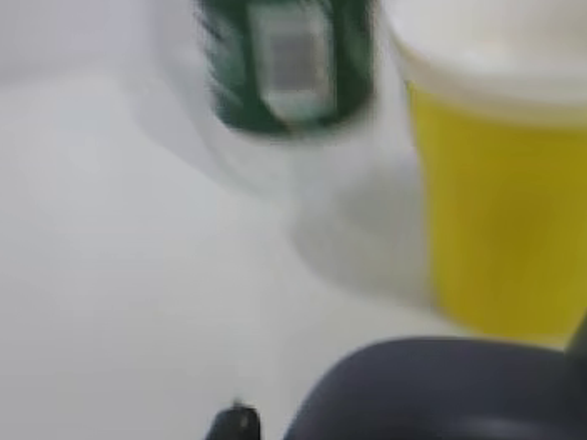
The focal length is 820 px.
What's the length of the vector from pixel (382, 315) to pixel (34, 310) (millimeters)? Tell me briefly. The segment joining pixel (382, 315) and pixel (34, 310) has a length of 103mm.
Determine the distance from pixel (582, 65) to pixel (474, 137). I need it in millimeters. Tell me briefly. Taking depth into account, pixel (582, 65) and pixel (474, 137) are 52mm apart.
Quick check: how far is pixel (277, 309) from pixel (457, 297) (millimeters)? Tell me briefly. The segment joining pixel (277, 309) and pixel (457, 297) has a length of 51mm.
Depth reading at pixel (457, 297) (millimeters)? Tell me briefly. In camera coordinates, pixel (457, 297) has a depth of 227mm.
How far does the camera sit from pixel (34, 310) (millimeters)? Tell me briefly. Pixel (34, 310) has a depth from the camera of 243mm.
